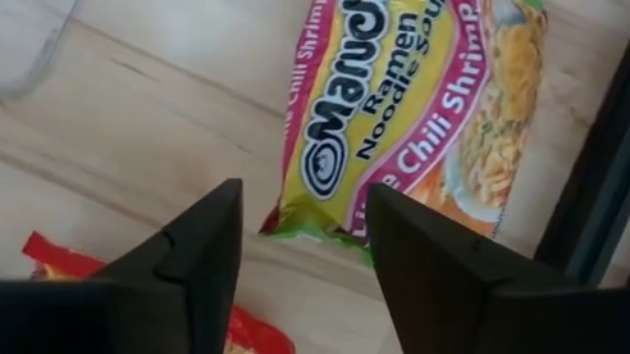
From what you can see on screen, is the ramen packet at x=255, y=339 up or down from the Maruchan noodle packet at x=416, y=78? Answer: down
Say right or left: where are the gripper jaws relative to the ramen packet at x=255, y=339 in the photo? Answer: right
Considering only the image, should the Maruchan noodle packet at x=416, y=78 be slid left or right to align with the gripper? Answer: left
